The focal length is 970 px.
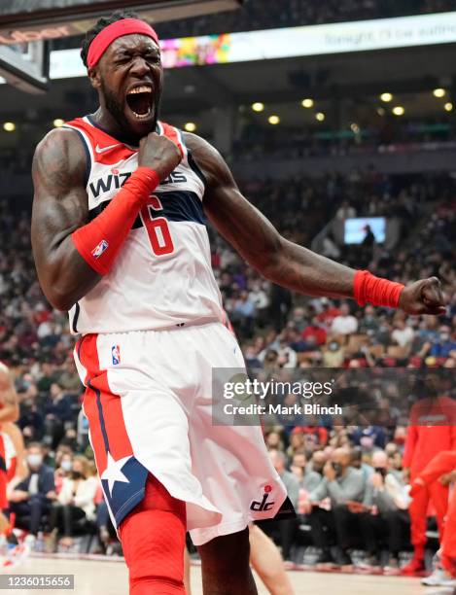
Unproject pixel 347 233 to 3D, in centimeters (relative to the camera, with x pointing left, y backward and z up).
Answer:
(-258, -2086, 138)

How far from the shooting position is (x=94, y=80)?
293 cm

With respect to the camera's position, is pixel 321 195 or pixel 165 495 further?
pixel 321 195

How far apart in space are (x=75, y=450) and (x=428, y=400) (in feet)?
28.5

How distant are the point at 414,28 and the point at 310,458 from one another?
1412 centimetres

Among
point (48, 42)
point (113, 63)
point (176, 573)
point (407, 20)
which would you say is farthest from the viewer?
point (407, 20)

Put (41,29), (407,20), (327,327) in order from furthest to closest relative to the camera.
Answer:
1. (407,20)
2. (327,327)
3. (41,29)

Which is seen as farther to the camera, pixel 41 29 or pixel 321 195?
pixel 321 195

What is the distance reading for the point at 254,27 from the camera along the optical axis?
22.5 metres

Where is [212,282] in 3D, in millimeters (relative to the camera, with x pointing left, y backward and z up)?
(47, -2928, 46)

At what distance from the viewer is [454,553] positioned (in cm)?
675

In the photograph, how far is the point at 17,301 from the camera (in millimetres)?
20297

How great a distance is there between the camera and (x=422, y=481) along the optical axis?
7.86 m

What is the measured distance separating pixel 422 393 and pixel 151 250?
1.40 metres

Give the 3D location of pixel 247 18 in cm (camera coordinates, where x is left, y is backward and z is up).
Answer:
(-46, -2269, 655)

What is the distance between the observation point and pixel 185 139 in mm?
3094

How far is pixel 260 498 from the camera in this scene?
2902mm

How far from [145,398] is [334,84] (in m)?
22.7

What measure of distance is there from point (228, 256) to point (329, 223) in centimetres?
244

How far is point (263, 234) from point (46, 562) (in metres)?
6.90

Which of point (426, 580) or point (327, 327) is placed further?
point (327, 327)

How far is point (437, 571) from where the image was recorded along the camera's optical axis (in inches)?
288

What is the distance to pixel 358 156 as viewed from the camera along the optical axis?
22.8 metres
